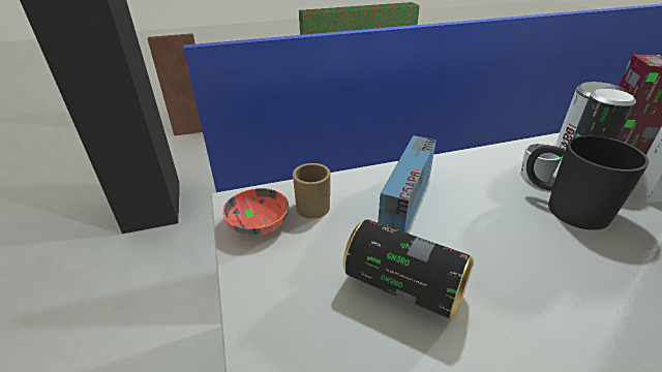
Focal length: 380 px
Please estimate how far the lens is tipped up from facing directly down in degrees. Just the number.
54

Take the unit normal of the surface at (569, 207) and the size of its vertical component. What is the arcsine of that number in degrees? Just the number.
5

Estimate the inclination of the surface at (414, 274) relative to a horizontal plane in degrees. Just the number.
51

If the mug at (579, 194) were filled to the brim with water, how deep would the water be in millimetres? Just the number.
91

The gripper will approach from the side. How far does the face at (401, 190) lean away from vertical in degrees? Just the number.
90

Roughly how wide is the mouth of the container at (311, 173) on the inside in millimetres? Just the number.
42

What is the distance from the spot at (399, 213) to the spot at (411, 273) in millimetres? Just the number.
105

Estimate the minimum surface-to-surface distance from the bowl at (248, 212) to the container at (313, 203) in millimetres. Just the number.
13

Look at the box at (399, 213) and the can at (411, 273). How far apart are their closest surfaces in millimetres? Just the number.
32

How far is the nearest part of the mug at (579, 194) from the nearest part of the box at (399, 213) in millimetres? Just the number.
126

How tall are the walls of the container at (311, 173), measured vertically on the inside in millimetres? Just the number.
56

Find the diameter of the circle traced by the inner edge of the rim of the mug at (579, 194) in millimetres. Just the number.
80

